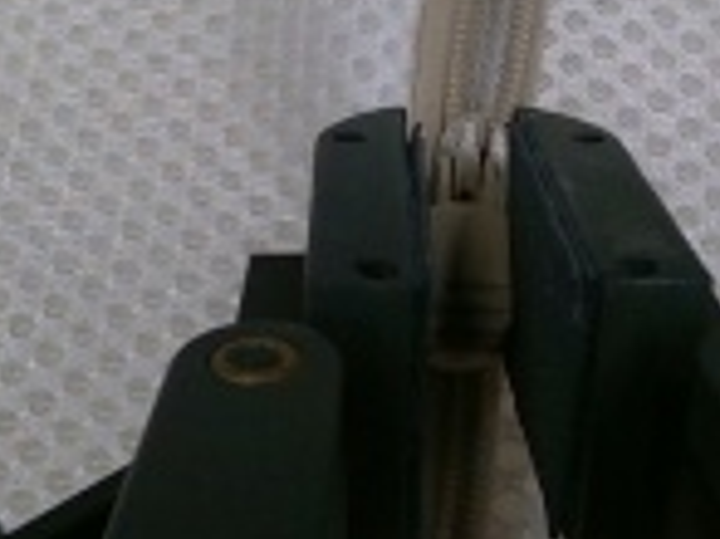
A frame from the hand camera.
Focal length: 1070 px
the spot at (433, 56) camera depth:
11.5 cm
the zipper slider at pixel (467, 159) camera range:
10.5 cm
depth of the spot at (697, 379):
7.0 cm
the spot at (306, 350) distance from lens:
7.3 cm
